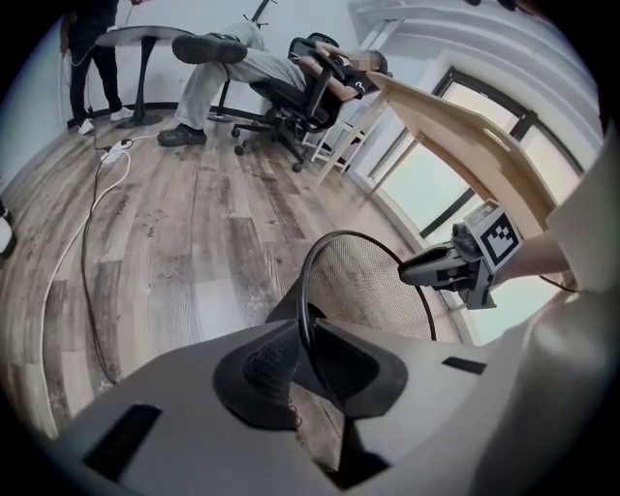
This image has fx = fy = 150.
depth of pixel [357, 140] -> roughly 126.6 cm
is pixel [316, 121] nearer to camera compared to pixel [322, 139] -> yes
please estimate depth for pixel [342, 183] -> roughly 124.8 cm
